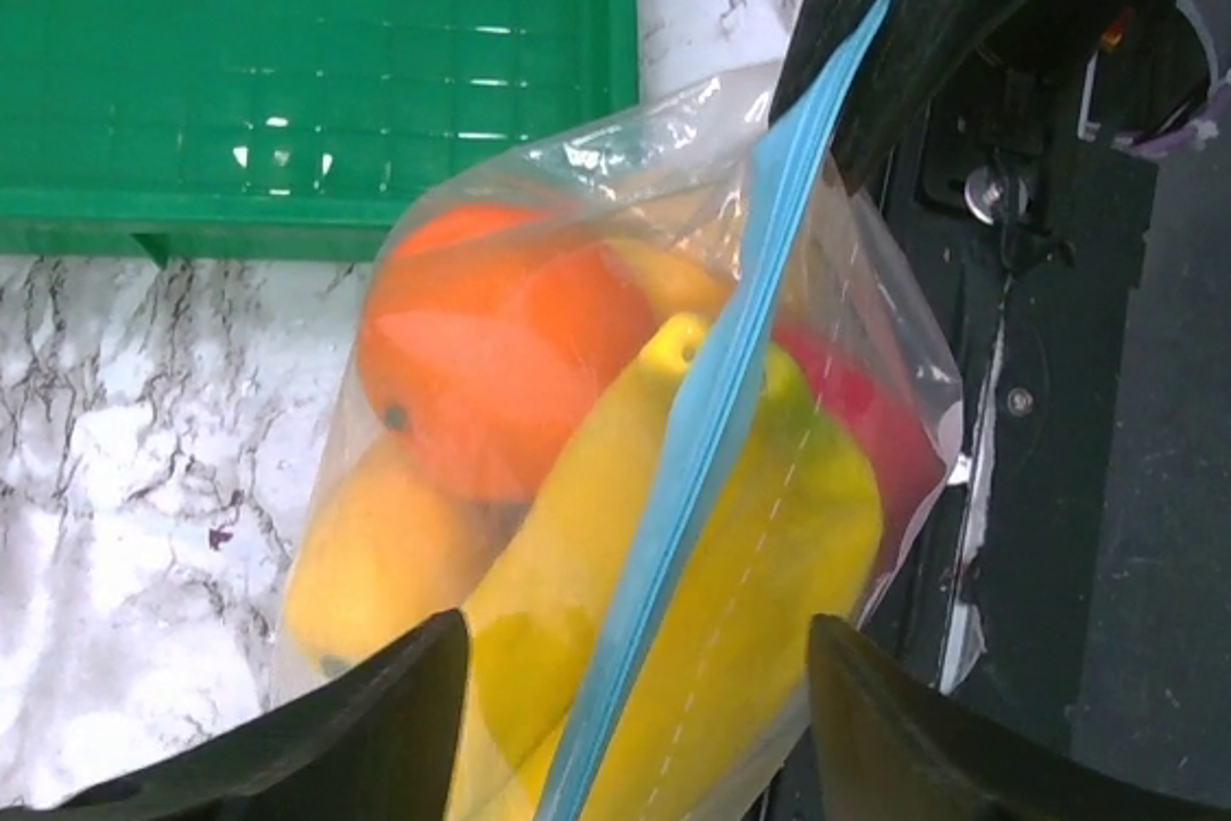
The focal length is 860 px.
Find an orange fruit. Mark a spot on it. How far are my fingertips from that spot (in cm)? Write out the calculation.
Where the fingertips would meet: pixel (636, 634), depth ≈ 14.9 cm
Orange fruit: pixel (489, 341), depth ≈ 18.5 cm
Forward = object depth - fingertip depth = 18.5 - 14.9 = 3.6 cm
Right of the fingertips ≈ -3.3 cm
Down from the fingertips ≈ -5.9 cm
Straight-line distance = √(forward² + right² + down²) = √(3.6² + (-3.3)² + (-5.9)²) = 7.7 cm
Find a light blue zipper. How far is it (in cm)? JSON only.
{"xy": [714, 405], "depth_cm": 11.7}
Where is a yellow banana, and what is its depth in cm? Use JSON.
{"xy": [786, 549], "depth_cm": 16.0}
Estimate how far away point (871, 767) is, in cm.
10.1
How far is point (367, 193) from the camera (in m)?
0.359
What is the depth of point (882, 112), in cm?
11.6
